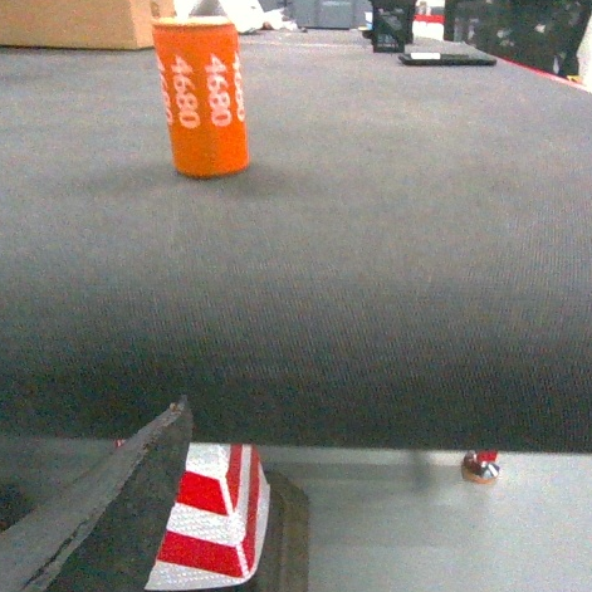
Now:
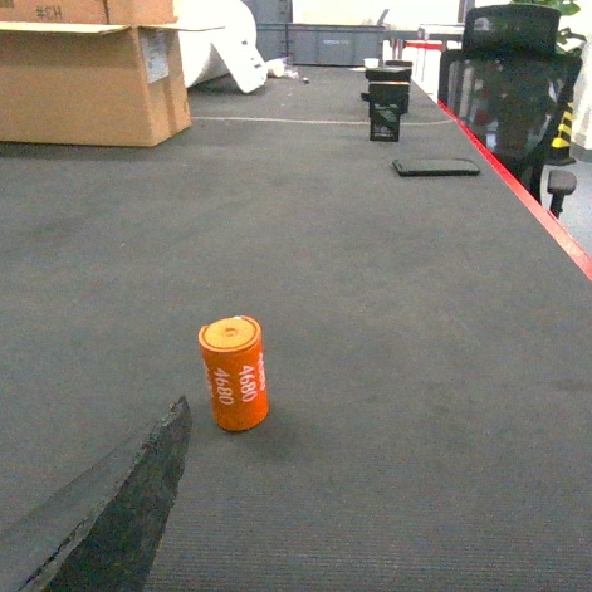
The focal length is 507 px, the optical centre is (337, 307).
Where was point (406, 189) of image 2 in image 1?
[416, 70]
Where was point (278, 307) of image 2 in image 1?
[267, 116]
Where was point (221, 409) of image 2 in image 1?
[183, 138]
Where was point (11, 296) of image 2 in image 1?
out of view
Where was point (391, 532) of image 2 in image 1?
[420, 245]
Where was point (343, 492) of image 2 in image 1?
[350, 216]
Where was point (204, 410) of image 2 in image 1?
[163, 165]
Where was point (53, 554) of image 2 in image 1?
on the gripper
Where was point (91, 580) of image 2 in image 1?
on the gripper
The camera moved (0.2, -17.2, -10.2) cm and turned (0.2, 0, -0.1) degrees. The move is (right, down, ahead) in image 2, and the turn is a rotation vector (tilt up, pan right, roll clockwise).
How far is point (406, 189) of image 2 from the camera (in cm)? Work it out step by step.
In image 1: (416, 70)
Lens distortion: small
With the camera's turn undone = (416, 70) rotated by (-0.2, 0, 0.1) degrees = (416, 72)
Shift in y = 72 - 189 = -117 px
Pixels from centre = 72 - 307 = -235 px
Depth = (focal length · move down - pixels from centre · move ahead) / shift = (507 · (-17.2) - (-235) · (-10.2)) / (-117) = (-8720.4 - 2397) / (-117) = -11117.4 / (-117) = 95.0 cm
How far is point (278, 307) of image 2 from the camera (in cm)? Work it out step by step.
In image 1: (267, 116)
Lens distortion: small
With the camera's turn undone = (267, 116) rotated by (-0.2, 0, 0.1) degrees = (267, 118)
Shift in y = 118 - 307 = -189 px
Pixels from centre = 118 - 307 = -189 px
Depth = (focal length · move down - pixels from centre · move ahead) / shift = (507 · (-17.2) - (-189) · (-10.2)) / (-189) = (-8720.4 - 1927.8) / (-189) = -10648.2 / (-189) = 56.3 cm
